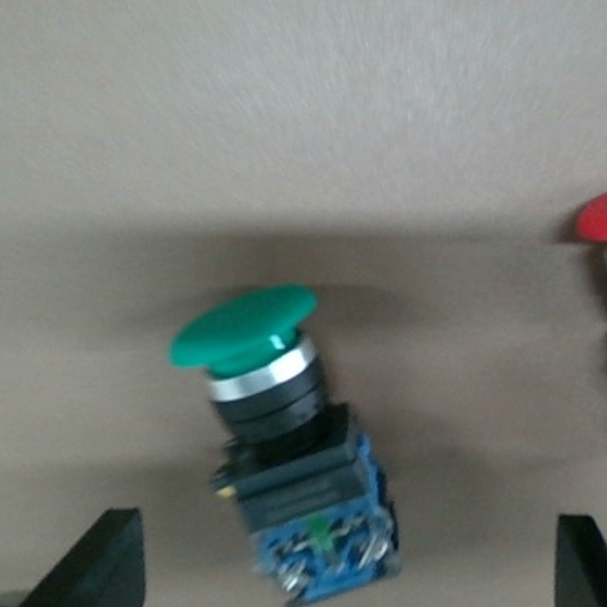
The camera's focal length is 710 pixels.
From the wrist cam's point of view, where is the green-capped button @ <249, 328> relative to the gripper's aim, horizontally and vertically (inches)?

Move the gripper 1.1 inches to the left and 1.8 inches up.

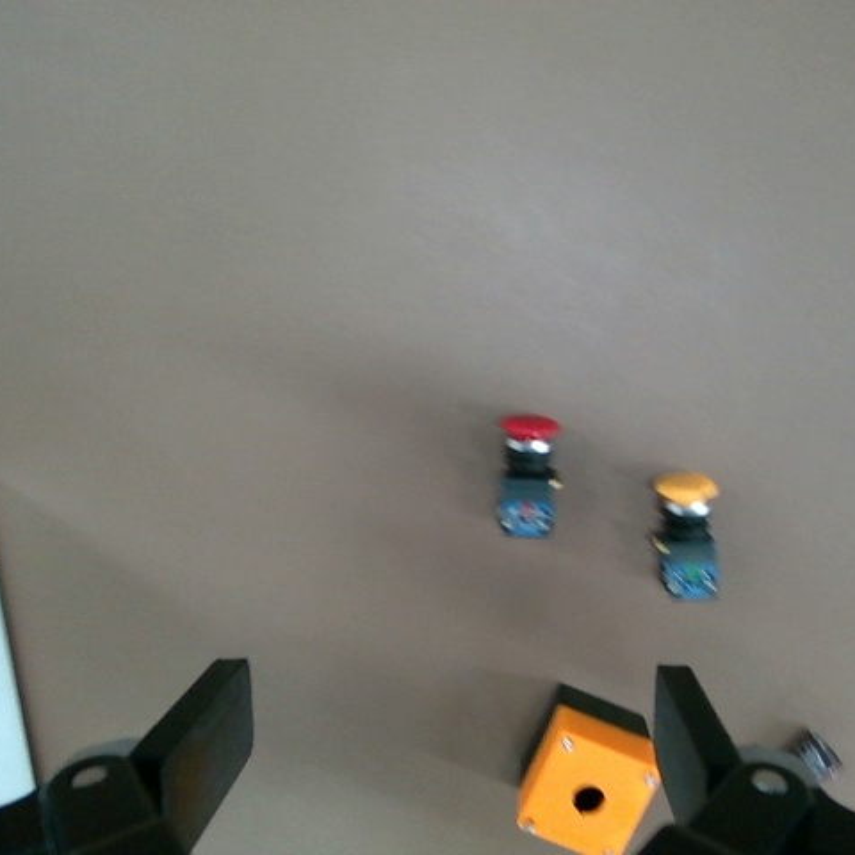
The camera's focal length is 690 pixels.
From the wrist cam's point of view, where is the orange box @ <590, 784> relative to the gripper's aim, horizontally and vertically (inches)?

Move the gripper 2.7 inches to the right and 8.1 inches down.

